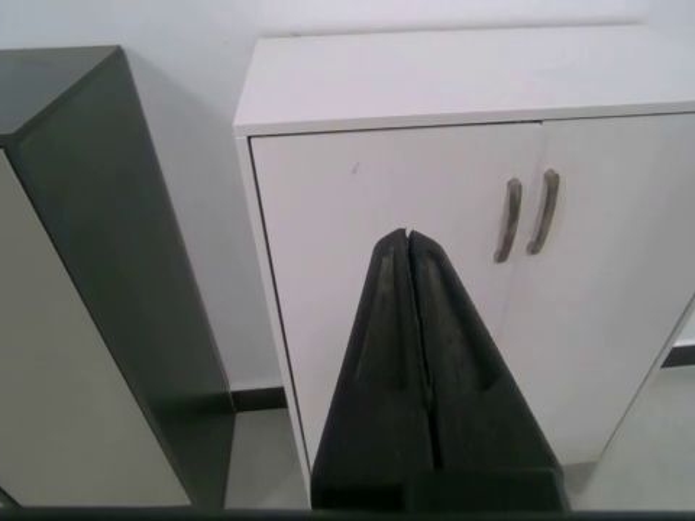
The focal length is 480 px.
Work out whether the handles at column 511, row 217 or the spot at column 291, row 116 is the more distant one.

That would be the handles at column 511, row 217.

what depth is the spot at column 23, row 450 at
Report lengths in cm.

The camera is 59.5 centimetres from the spot at column 23, row 450.

whether the spot at column 685, row 463 is farther from the viewer than the spot at column 662, row 207
(Y/N)

Y

Find the distance between the spot at column 291, row 116 and the handles at column 511, row 217. Report lengths in cm.

My estimate is 20.1 centimetres.

